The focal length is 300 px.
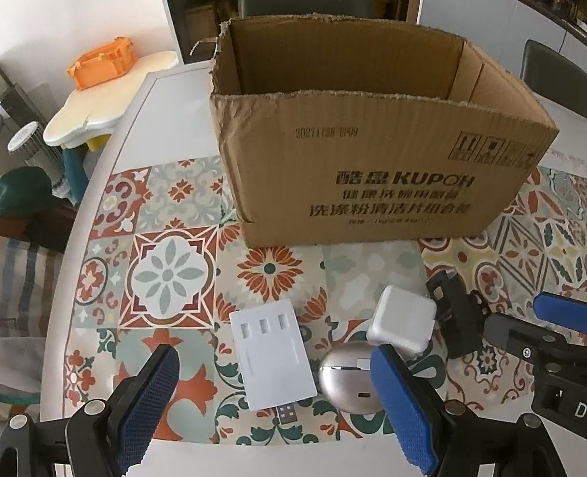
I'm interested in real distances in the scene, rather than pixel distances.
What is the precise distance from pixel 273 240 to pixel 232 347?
0.301ft

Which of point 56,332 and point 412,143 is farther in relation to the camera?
point 56,332

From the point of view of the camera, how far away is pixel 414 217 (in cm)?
22.3

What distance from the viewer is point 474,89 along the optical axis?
0.740ft

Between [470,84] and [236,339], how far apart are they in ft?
1.041

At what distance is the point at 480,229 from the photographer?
246 mm

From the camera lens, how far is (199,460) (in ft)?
0.537

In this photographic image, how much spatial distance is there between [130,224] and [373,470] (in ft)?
1.036

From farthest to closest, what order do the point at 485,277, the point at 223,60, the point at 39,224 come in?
the point at 39,224
the point at 485,277
the point at 223,60

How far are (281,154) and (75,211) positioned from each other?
33.4cm

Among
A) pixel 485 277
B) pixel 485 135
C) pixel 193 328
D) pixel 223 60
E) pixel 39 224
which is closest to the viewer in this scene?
pixel 485 135

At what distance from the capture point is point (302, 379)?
18.4 centimetres

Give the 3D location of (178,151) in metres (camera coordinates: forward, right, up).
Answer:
(0.331, -0.138, 0.108)

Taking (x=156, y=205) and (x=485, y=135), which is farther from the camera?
(x=156, y=205)

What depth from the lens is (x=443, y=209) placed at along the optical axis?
0.700 feet

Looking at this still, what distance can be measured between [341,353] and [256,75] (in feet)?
0.814

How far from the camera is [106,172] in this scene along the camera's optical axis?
1.052ft

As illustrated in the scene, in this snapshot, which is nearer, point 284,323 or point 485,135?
point 485,135

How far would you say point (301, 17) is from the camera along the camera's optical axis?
20.1 cm

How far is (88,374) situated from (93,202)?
7.88 inches

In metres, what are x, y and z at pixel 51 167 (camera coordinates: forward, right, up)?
(1.012, -1.106, 0.372)

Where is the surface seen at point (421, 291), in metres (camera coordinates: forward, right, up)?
(0.234, 0.110, -0.043)

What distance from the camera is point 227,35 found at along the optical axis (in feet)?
0.623
